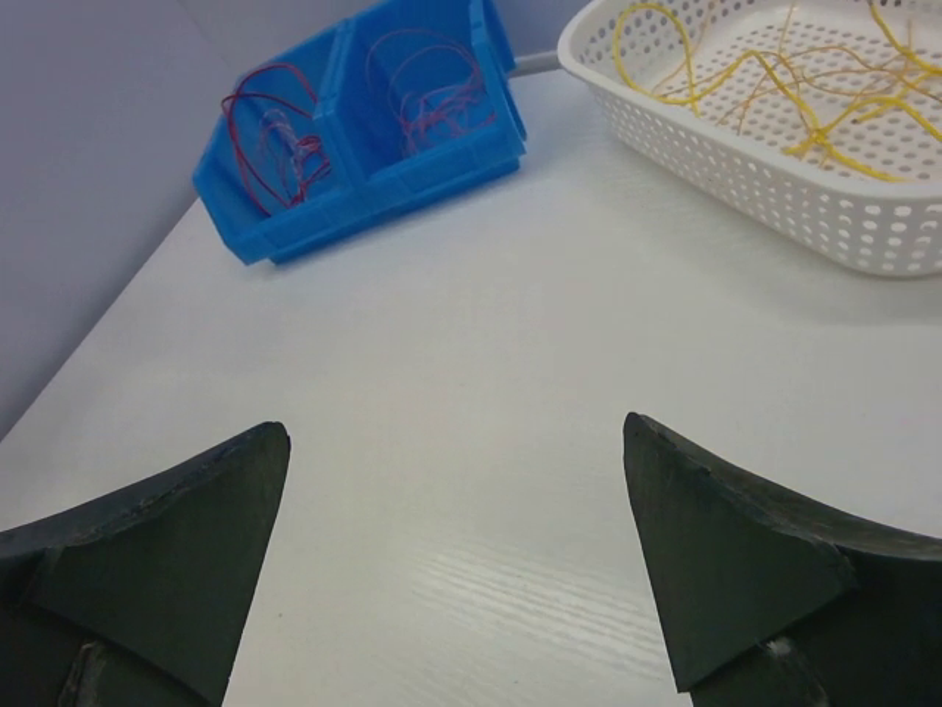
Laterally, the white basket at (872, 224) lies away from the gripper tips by 20.3 cm right.
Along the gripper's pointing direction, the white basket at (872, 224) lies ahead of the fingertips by 15.1 cm.
